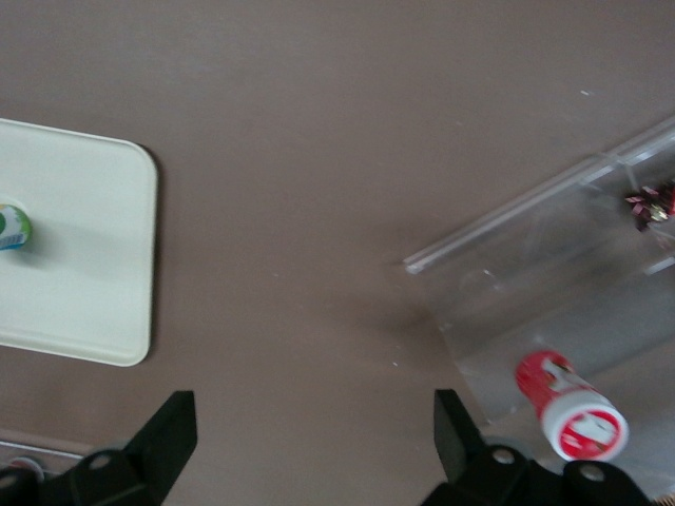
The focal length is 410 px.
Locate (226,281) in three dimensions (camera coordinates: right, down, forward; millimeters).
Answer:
(-132, 32, 464)

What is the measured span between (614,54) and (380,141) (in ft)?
0.773

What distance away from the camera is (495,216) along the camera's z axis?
0.429 m

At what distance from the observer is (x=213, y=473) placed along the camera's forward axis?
0.537m

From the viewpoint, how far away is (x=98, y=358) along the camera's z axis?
49.1cm

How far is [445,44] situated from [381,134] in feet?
0.337

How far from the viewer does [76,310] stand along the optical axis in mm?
480

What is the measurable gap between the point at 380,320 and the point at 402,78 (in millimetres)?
260

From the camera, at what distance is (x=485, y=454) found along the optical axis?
0.329ft

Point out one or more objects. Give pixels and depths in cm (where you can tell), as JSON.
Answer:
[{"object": "red-lidded gum bottle", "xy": [570, 405], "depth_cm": 29.7}, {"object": "tray", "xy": [85, 296], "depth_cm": 47.4}, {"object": "acrylic rack", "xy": [548, 306]}]

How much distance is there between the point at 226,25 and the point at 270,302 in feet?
0.950

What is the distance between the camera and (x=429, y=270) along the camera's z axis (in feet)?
1.470

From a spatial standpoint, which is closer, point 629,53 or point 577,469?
point 577,469

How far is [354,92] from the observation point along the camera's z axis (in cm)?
40.3

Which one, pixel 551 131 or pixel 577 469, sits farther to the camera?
pixel 551 131

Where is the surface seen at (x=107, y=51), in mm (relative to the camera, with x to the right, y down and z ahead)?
(-236, -204, 404)

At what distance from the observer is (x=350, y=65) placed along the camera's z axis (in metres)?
0.397

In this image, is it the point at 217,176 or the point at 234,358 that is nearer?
the point at 217,176
